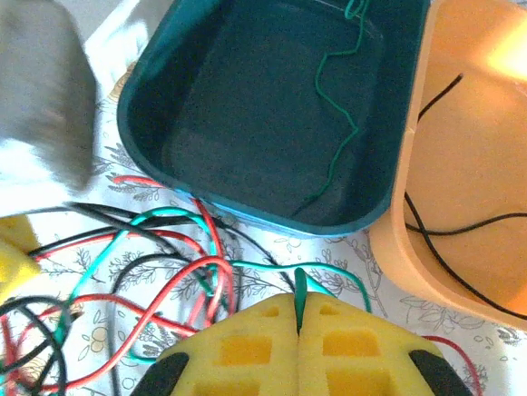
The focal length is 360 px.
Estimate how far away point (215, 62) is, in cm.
28.2
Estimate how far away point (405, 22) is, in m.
0.277
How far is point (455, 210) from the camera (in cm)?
27.4
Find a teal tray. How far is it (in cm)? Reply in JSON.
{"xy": [273, 96], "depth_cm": 28.1}
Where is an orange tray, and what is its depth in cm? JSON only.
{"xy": [490, 142], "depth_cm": 30.5}
